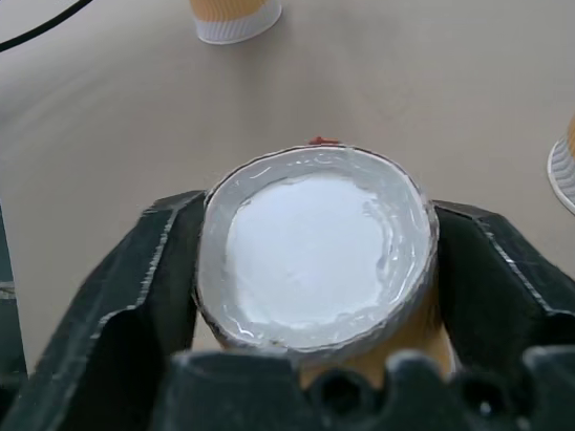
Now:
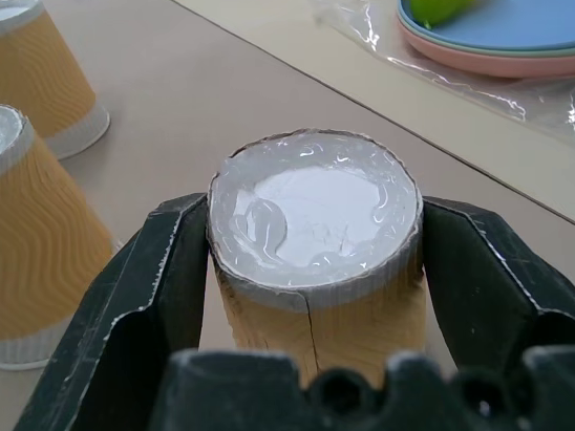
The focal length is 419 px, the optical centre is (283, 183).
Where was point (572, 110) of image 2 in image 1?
out of view
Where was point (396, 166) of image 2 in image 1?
moved
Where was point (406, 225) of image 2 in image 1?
moved
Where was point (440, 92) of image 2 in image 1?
out of view
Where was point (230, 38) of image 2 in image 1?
out of view
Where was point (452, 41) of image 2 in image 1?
out of view
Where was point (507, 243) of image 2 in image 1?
on the gripper
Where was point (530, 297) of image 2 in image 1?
on the gripper
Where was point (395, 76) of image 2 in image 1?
out of view
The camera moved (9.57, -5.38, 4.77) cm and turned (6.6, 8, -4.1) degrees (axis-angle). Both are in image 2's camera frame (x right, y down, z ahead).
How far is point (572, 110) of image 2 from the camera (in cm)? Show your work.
Match in image 1: out of view, so can't triangulate
Depth by eye ≈ 25.2 cm
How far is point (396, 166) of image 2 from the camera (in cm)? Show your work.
Match in image 1: it moved, so can't triangulate
Depth by eye ≈ 10.6 cm
